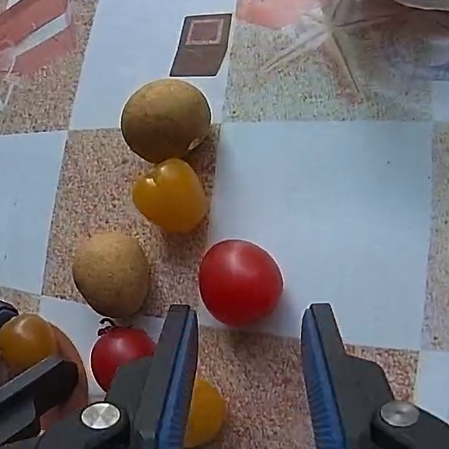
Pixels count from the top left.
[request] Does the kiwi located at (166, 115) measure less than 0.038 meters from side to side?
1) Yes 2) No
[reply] 1
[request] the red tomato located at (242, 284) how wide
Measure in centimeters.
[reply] 2.2 centimeters
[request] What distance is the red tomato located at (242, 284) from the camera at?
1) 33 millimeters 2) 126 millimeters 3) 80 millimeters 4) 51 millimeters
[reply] 2
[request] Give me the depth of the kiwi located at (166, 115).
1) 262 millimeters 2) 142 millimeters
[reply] 2
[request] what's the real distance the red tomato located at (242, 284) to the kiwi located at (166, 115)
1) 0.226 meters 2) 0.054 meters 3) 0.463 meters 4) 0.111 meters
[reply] 2
